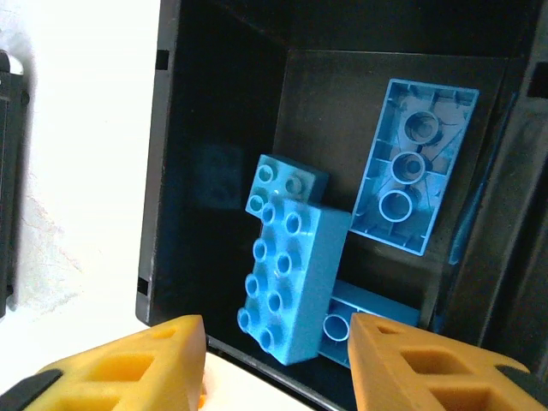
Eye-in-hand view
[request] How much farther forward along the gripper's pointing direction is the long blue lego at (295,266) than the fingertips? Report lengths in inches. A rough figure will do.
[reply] 2 in
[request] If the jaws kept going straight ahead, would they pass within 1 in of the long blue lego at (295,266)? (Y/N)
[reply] Y
